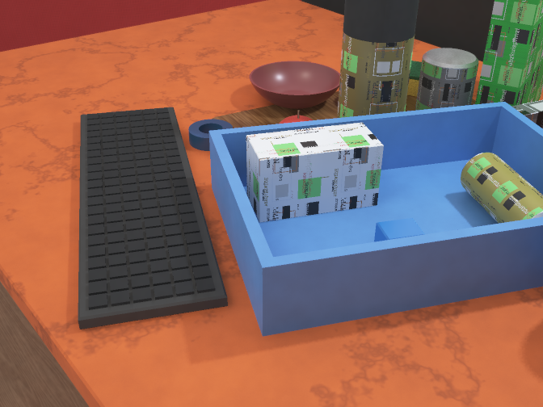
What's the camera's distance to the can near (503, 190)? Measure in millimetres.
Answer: I'd estimate 675 millimetres.
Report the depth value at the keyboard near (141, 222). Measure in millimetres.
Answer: The camera is 678 millimetres from the keyboard near (141, 222).
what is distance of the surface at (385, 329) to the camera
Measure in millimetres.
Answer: It's roughly 568 millimetres from the lens.
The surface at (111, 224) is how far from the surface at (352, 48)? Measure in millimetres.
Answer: approx 350 millimetres
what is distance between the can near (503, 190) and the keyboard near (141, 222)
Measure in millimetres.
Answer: About 384 millimetres.
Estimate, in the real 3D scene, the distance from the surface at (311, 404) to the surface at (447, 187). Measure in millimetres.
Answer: About 372 millimetres.
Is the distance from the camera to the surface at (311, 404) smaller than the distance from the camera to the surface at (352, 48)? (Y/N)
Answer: Y
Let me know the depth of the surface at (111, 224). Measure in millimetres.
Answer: That's 676 millimetres.
